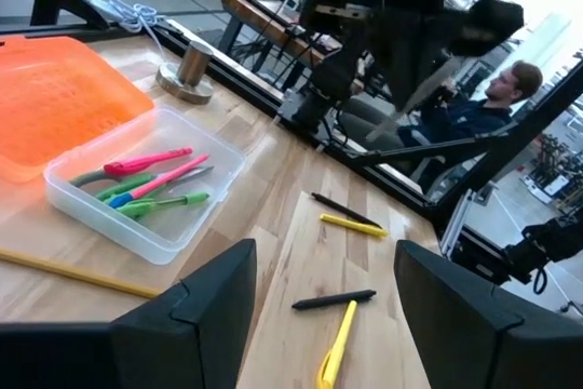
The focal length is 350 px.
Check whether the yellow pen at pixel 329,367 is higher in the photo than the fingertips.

no

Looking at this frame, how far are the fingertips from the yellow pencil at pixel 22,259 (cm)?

25.8 centimetres

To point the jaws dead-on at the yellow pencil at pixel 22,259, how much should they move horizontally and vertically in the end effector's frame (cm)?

left by 21.3 centimetres and down by 7.4 centimetres

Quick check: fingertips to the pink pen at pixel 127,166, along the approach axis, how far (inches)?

9.8 inches

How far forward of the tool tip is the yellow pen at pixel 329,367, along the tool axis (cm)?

15.7 centimetres

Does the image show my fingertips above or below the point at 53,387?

above

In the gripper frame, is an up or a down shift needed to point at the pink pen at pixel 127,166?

down

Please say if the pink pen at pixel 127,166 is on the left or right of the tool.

left

